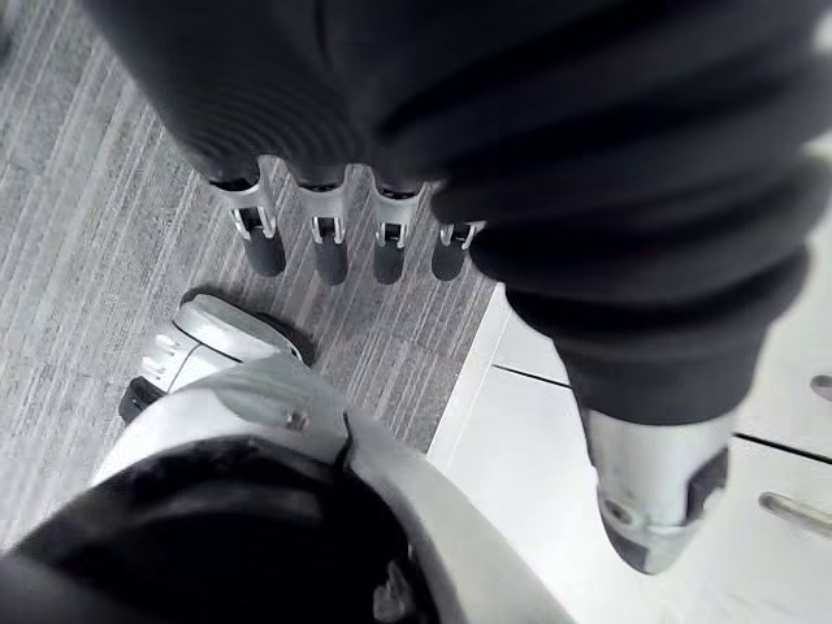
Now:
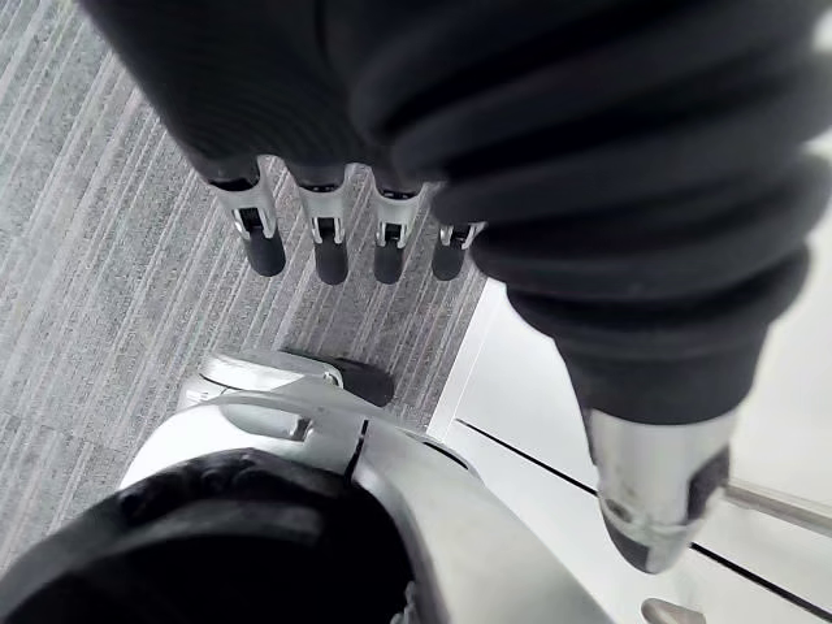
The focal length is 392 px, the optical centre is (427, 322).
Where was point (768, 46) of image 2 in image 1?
on the gripper
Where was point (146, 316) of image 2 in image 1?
[178, 261]
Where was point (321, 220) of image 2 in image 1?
on the gripper
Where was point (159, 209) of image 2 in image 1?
hidden
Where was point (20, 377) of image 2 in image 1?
[51, 324]
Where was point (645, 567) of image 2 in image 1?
on the gripper
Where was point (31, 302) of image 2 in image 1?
[58, 245]
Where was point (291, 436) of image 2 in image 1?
moved
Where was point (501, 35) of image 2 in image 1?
on the gripper
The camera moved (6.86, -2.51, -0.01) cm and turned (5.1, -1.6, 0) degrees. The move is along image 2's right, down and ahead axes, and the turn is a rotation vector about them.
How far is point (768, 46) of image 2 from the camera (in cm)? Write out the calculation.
In image 1: it moves with the camera, so can't triangulate
Estimated depth ≈ 4.4 cm
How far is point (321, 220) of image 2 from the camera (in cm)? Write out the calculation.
In image 1: it moves with the camera, so can't triangulate
Estimated depth ≈ 16.5 cm
